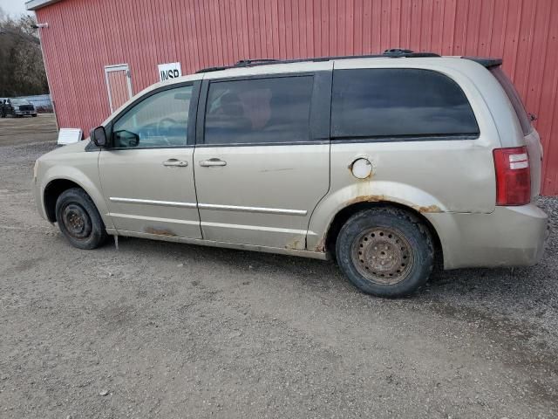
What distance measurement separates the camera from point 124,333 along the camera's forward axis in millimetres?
3105

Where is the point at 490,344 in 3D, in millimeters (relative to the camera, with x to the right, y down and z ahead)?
(1366, 870, 2805)

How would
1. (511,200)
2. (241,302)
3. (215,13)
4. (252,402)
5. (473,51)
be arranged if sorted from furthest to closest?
(215,13)
(473,51)
(241,302)
(511,200)
(252,402)

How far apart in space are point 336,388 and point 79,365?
1.63 m

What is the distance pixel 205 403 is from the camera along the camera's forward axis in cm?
239

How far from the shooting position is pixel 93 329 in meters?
3.18

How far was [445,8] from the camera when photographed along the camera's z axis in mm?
5867

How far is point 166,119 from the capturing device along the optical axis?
4.06m

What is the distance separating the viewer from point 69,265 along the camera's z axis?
4.39 m

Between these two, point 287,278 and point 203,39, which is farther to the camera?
point 203,39

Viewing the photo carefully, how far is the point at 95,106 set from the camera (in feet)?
39.2

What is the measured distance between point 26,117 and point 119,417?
37.1 metres

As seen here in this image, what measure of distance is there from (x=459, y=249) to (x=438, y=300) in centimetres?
51

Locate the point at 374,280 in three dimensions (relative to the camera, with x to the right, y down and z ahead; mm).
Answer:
(756, 562, 3436)

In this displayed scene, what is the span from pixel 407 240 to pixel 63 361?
251cm

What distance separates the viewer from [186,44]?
29.6ft

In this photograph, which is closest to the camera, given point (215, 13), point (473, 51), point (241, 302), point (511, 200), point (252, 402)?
point (252, 402)

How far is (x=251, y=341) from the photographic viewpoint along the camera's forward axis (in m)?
2.96

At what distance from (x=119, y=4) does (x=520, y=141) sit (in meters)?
9.98

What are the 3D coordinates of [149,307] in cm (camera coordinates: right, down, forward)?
(-104, 79, 347)

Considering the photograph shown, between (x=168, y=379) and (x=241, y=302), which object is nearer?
(x=168, y=379)

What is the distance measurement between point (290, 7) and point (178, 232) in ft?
15.9
